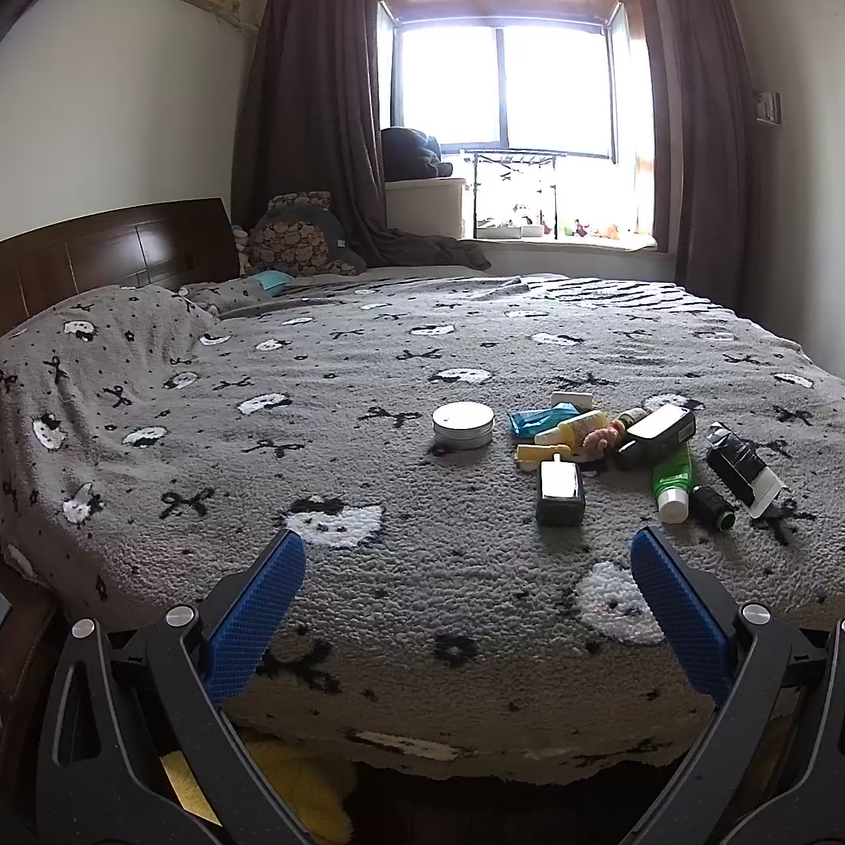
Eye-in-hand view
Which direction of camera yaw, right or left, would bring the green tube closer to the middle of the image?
right
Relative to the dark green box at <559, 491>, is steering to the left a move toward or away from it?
away from
